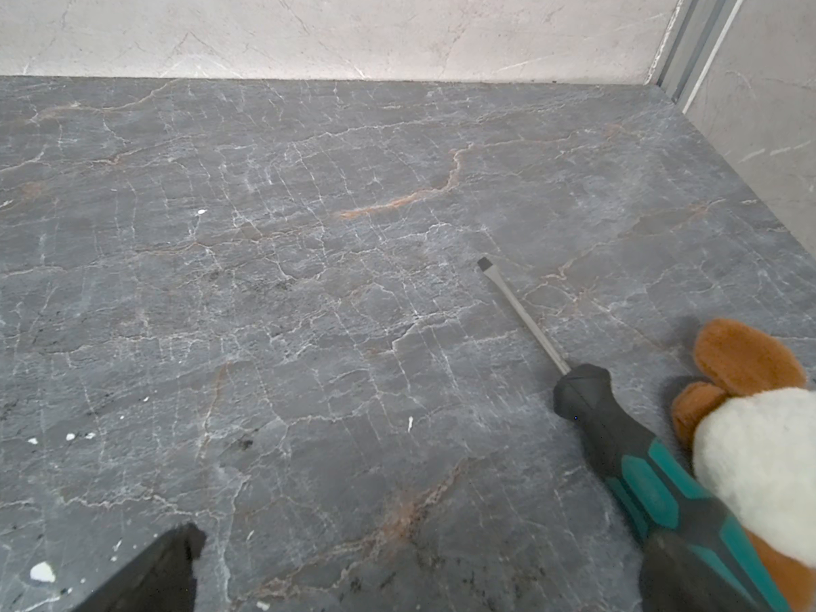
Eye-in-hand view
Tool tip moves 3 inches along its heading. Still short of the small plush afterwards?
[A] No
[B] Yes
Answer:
[A]
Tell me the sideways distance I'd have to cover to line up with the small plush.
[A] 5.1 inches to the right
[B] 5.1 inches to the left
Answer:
[A]
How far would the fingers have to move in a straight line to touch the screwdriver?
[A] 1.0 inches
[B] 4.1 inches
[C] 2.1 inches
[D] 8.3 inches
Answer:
[B]
